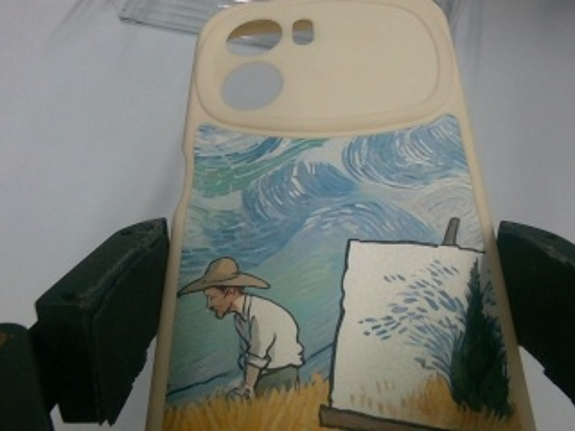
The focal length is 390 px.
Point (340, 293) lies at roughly 7.8 cm from the camera.
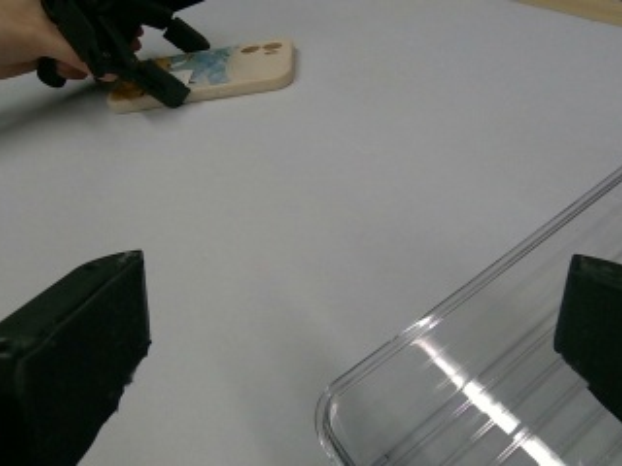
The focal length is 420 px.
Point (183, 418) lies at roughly 18.1 cm from the camera.
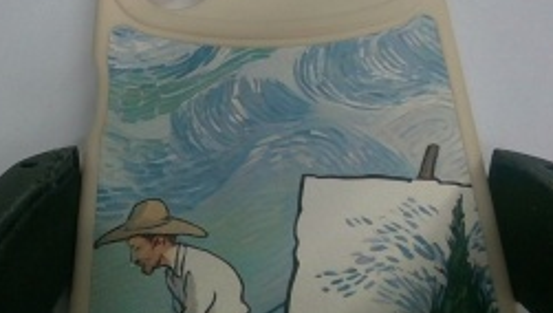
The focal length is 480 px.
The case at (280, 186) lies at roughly 9.4 cm from the camera.
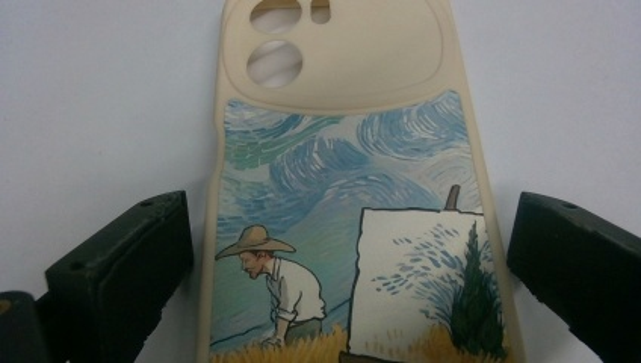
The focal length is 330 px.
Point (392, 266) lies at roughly 8.6 cm from the camera.
